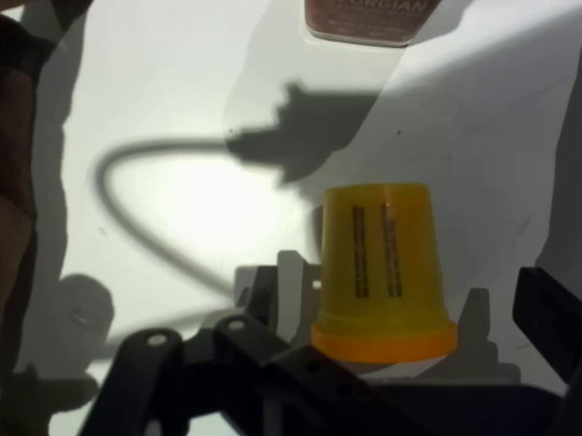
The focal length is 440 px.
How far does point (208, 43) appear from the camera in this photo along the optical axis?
0.175 m

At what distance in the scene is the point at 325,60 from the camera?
17.4 centimetres

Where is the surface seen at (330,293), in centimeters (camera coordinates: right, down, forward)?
(1.4, 2.6, 15.2)

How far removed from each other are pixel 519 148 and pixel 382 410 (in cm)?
13.8

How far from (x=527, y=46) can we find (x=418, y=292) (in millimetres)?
108

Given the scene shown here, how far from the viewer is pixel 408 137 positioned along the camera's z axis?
175mm

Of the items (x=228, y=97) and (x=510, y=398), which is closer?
(x=510, y=398)

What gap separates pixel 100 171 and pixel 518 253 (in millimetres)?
172

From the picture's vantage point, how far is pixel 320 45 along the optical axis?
0.568 feet

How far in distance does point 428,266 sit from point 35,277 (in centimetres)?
15.6

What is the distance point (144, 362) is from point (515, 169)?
15.2 centimetres

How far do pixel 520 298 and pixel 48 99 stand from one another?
0.193 meters

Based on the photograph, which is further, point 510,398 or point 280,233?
point 280,233

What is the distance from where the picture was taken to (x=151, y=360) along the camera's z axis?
10.1cm

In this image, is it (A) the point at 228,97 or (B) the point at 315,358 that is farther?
(A) the point at 228,97

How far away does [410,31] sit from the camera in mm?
151

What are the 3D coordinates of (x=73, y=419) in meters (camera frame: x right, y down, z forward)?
(-0.092, 0.086, 0.194)

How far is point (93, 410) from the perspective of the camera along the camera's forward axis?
8.8cm

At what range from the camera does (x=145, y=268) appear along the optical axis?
0.185m

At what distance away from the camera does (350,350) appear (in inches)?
5.57

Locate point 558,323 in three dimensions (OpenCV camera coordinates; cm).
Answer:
(8.0, 3.1, 12.8)
